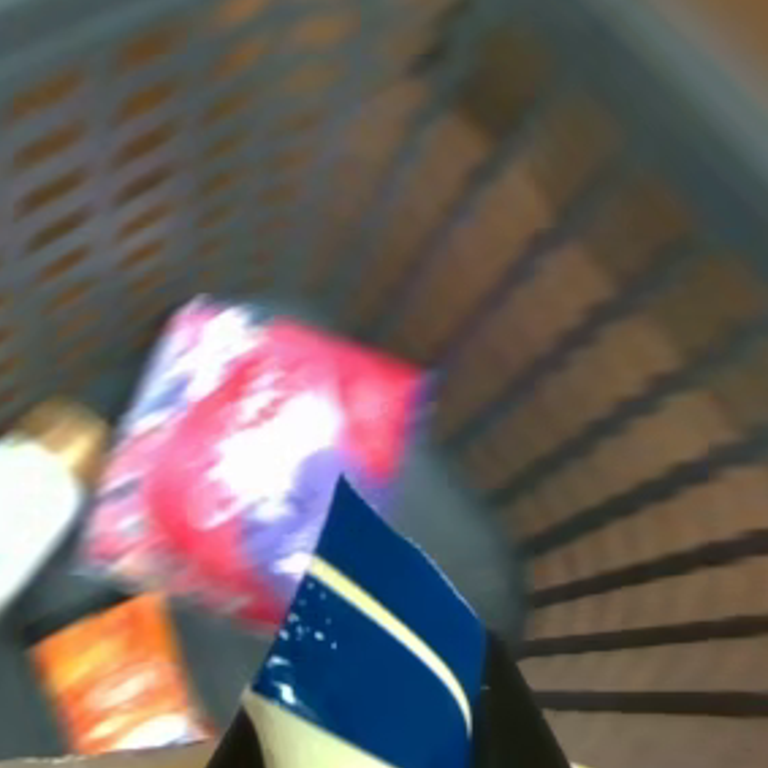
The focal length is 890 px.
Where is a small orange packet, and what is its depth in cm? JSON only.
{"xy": [109, 658], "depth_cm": 36.3}
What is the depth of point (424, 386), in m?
0.425
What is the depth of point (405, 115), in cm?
33.1
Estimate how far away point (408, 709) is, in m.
0.076
